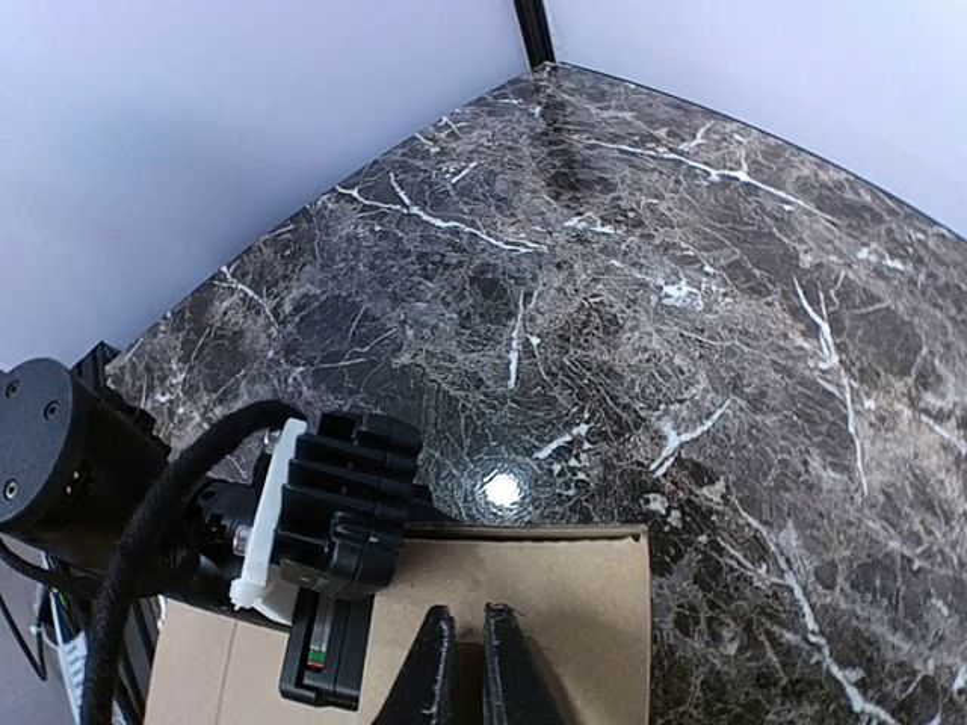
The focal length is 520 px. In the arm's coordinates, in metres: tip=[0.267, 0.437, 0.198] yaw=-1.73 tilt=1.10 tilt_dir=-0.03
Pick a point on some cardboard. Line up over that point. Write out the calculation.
Cardboard: pixel (576, 582)
Going straight down, the gripper lands at: (560, 666)
Offset right in the picture ≈ 0.021 m
Offset up in the picture ≈ 0.008 m
Picture right, in the arm's axes = (cos(yaw), sin(yaw)) = (cos(-1.73), sin(-1.73)) = (-0.159, -0.987)
Picture up, in the arm's axes = (-sin(yaw), cos(yaw)) = (0.987, -0.159)
Move = offset right × picture right + offset up × picture up = 0.021 × (-0.159, -0.987) + 0.008 × (0.987, -0.159) = (0.005, -0.022) m
Target = tip + move = (0.267, 0.437) + (0.005, -0.022) = (0.272, 0.415) m
Distance to move = √(0.005² + (-0.022)²) = 0.023 m
Lined up to begin with (within 0.02 m)? 0.023 ≥ 0.02, so no
